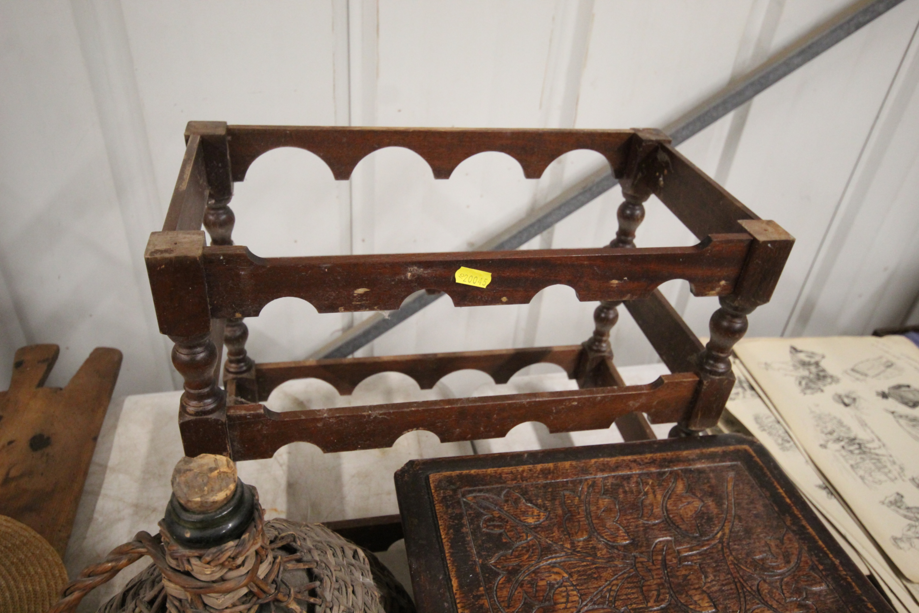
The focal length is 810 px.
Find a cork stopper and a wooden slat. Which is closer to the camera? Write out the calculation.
Cork stopper: at (204, 482), depth ≈ 45.3 cm
Wooden slat: at (439, 270), depth ≈ 58.9 cm
Comparison: 45.3 < 58.9
Closer to the camera: cork stopper
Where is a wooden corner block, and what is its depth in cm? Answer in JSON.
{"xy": [178, 281], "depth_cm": 54.5}
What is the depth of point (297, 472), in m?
0.88
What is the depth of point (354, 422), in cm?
65.8
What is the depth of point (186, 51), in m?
0.86
